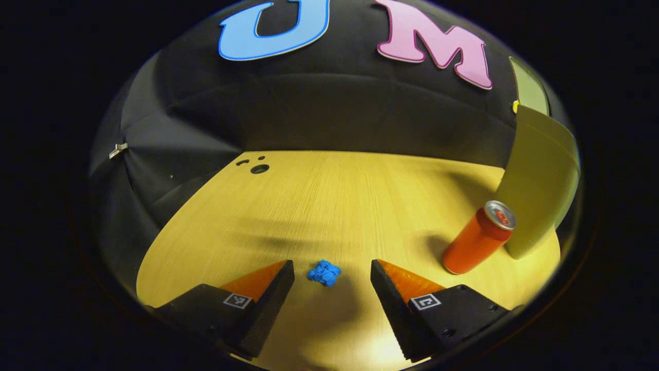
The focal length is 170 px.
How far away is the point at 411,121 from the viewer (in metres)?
0.36

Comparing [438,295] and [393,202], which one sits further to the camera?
[393,202]

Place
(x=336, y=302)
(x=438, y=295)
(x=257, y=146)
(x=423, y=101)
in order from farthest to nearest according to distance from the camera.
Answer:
(x=257, y=146) → (x=423, y=101) → (x=336, y=302) → (x=438, y=295)

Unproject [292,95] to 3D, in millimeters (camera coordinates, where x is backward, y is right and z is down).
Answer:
(-330, -90, -257)

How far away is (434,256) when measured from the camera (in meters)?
0.19

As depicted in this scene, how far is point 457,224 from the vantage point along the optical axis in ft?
0.77

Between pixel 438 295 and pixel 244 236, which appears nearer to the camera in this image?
pixel 438 295

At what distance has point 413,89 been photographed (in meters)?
0.28

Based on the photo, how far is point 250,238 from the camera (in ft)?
0.72

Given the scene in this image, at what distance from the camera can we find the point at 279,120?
1.268ft

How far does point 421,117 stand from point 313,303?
47.9 centimetres

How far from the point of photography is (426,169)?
40.9 cm

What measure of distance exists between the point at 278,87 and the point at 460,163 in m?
0.63

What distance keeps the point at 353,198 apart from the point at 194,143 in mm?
537

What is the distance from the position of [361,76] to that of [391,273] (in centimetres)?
40.5

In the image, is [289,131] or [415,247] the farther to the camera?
[289,131]

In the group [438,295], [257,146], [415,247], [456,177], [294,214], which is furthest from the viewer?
[257,146]

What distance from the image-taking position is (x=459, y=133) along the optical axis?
351 millimetres

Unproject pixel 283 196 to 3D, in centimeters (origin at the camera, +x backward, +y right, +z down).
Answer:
(-31.1, -8.9, 1.5)

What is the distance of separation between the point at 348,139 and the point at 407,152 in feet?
0.60

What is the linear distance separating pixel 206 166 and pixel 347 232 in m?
0.53

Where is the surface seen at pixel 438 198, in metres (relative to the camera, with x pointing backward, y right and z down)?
(-0.302, 0.235, 0.022)

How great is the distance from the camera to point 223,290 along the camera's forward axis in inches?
2.73
